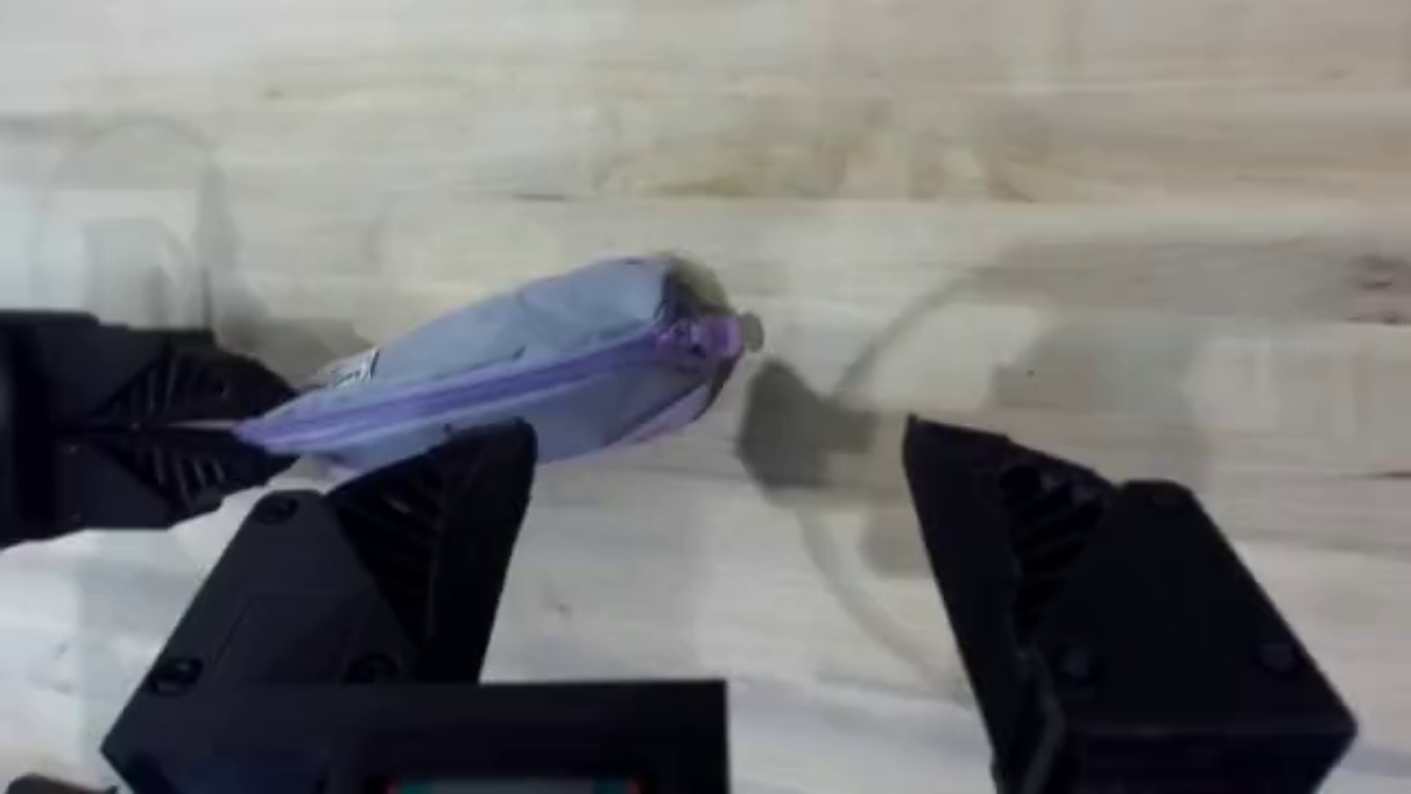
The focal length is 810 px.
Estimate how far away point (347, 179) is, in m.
0.438
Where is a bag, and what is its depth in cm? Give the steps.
Location: (596, 353)
Endpoints: (283, 454), (738, 315)
Size in pixels = sqrt((738 - 283)**2 + (454 - 315)**2) = 476 px
Actual size ~ 20.7 cm
Depth = focal length * actual size / size in pixels = 810 * 20.7 / 476 = 35.2 cm
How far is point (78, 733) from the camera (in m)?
0.512
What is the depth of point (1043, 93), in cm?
34.3
